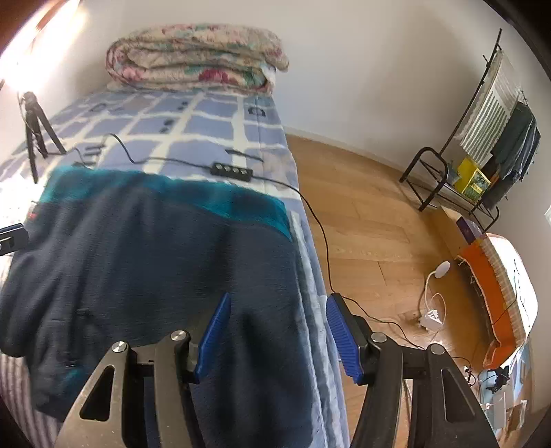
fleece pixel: (x=155, y=247)
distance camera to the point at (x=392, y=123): 118.5 centimetres
